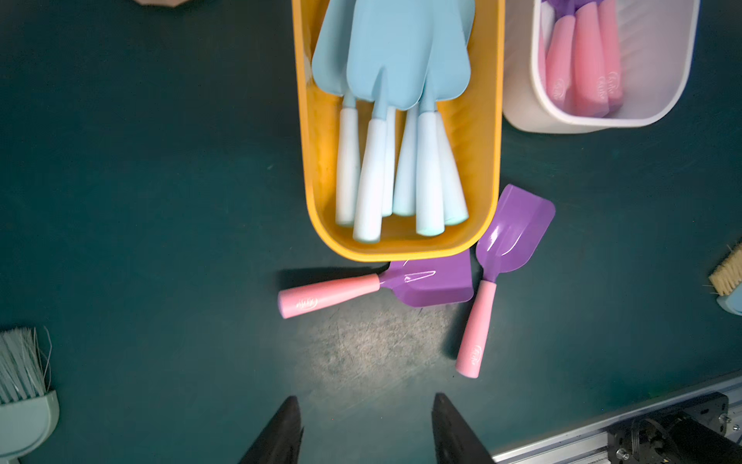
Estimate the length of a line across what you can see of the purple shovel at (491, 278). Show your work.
Actual span ≈ 17.9 cm
Edges: (460, 345), (532, 194)
Apparent span = sqrt((532 - 460)^2 + (345 - 194)^2) = 167 px
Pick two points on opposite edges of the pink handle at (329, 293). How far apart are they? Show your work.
Actual span ≈ 10.2 cm
Edges: (278, 305), (379, 283)
Apparent span = sqrt((379 - 278)^2 + (305 - 283)^2) = 103 px
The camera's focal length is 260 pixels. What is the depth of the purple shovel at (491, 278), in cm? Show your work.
Distance from the camera = focal length * actual span / apparent span = 260 * 17.9 / 167 = 27.9 cm
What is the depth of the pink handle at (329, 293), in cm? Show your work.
Distance from the camera = focal length * actual span / apparent span = 260 * 10.2 / 103 = 25.7 cm
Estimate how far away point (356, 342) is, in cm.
29.6
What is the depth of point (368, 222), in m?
0.237
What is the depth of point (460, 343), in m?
0.318
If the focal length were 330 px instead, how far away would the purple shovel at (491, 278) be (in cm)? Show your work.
Distance from the camera = focal length * actual span / apparent span = 330 * 17.9 / 167 = 35.4 cm
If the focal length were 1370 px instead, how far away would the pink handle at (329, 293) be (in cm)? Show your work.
Distance from the camera = focal length * actual span / apparent span = 1370 * 10.2 / 103 = 135.7 cm
